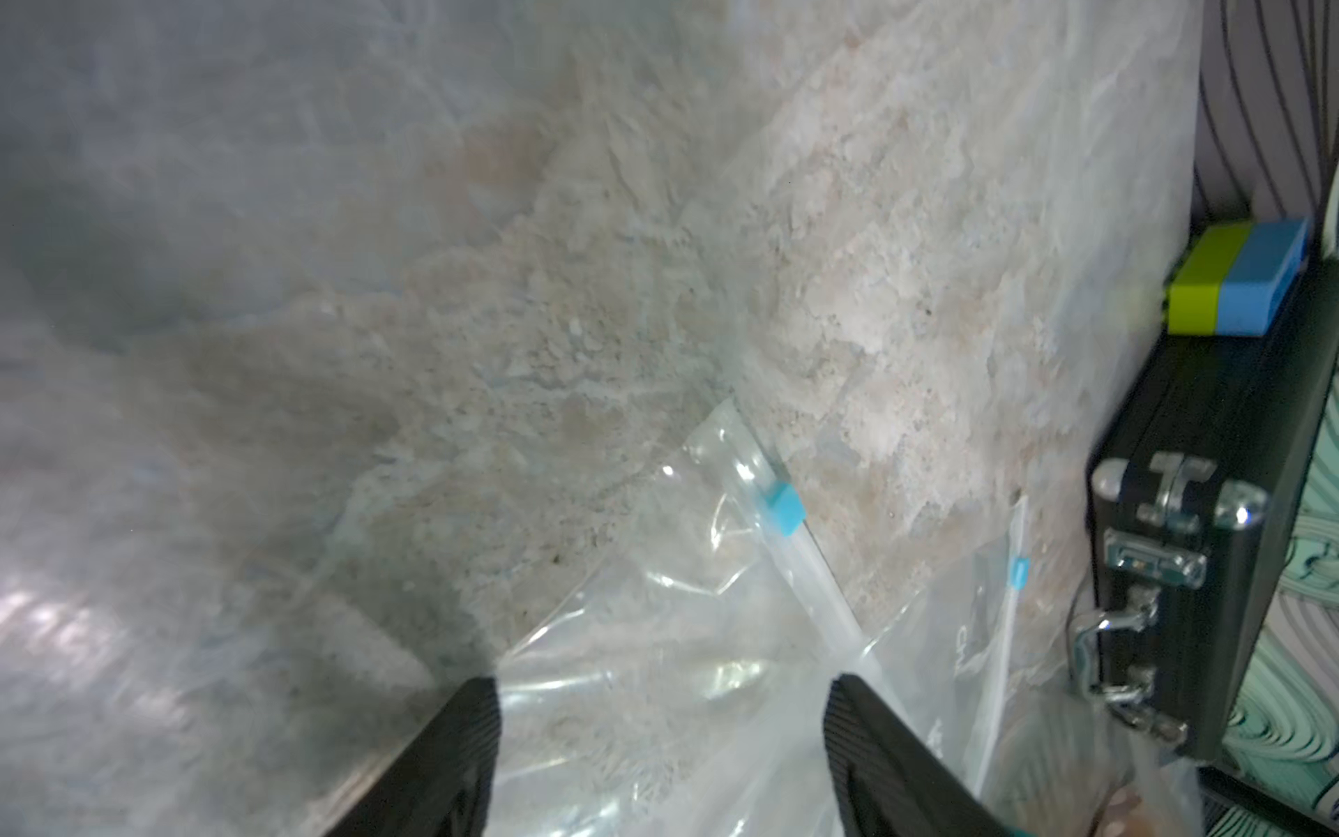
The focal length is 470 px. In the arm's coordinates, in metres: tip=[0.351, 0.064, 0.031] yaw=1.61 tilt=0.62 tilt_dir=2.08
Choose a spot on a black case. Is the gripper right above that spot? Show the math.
Black case: at (1197, 469)
Spot straight below the gripper: (608, 628)
Offset right in the image ~ 0.305 m
Offset up in the image ~ 0.002 m
Image right, in the arm's axes = (cos(yaw), sin(yaw)) = (cos(1.61), sin(1.61)) = (-0.039, 0.999)
Image up, in the arm's axes = (-sin(yaw), cos(yaw)) = (-0.999, -0.039)
Move = offset right * image right + offset up * image up = 0.305 * (-0.039, 0.999) + 0.002 * (-0.999, -0.039) = (-0.014, 0.305) m
Target = tip + move = (0.351, 0.064) + (-0.014, 0.305) = (0.337, 0.369) m
Length of the move = sqrt((-0.014)**2 + 0.305**2) = 0.305 m
Lined up (within 0.02 m)? 0.305 >= 0.02, so no
